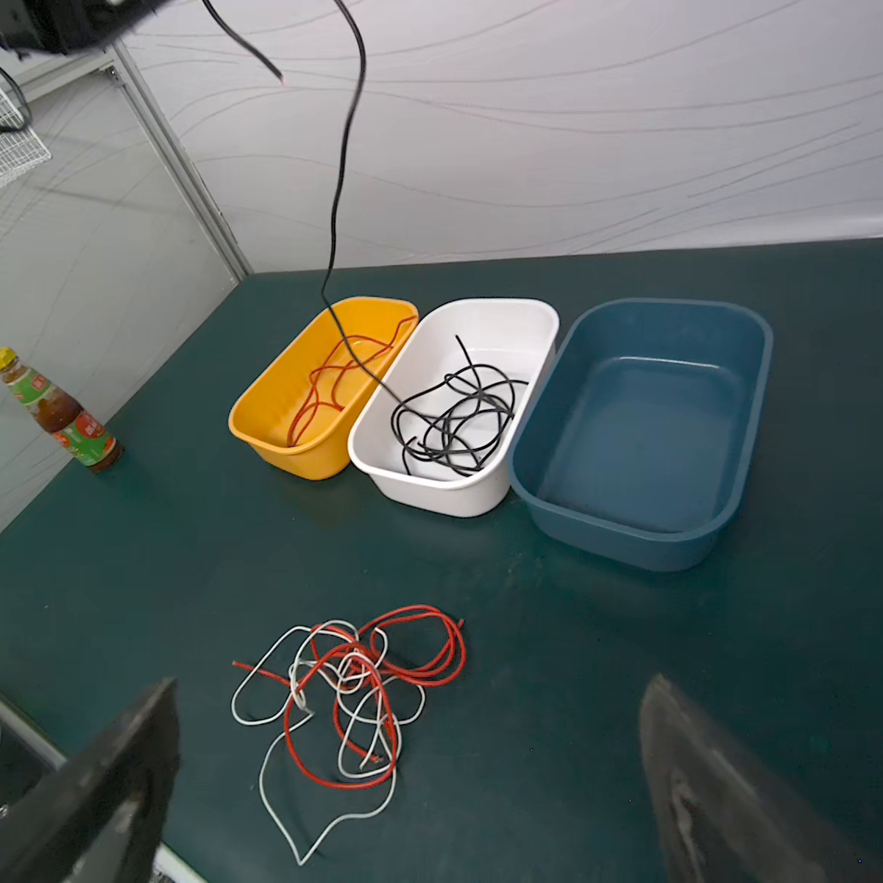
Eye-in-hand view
**What is the separation between the fingertips and the blue bin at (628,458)?**
40.1cm.

**Robot, how far are your fingertips from the yellow tub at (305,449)?**
42.4cm.

